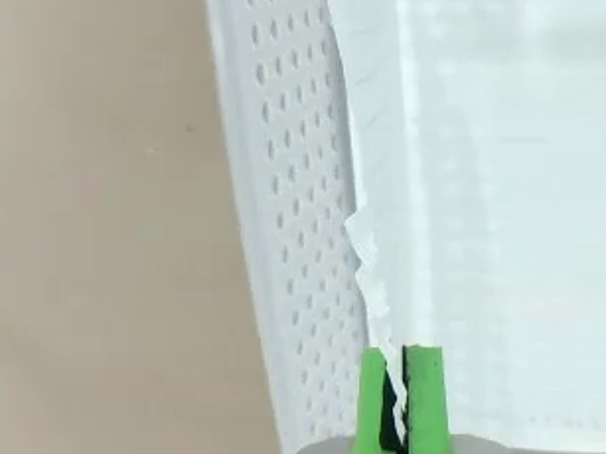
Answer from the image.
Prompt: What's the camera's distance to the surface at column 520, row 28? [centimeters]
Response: 23.1 cm

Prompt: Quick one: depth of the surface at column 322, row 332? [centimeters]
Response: 26.3 cm

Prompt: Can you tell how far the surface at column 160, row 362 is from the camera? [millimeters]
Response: 359 mm

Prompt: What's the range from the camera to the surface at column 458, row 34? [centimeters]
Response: 24.0 cm

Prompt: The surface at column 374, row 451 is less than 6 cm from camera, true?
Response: Nope

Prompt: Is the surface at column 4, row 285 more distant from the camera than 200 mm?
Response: Yep

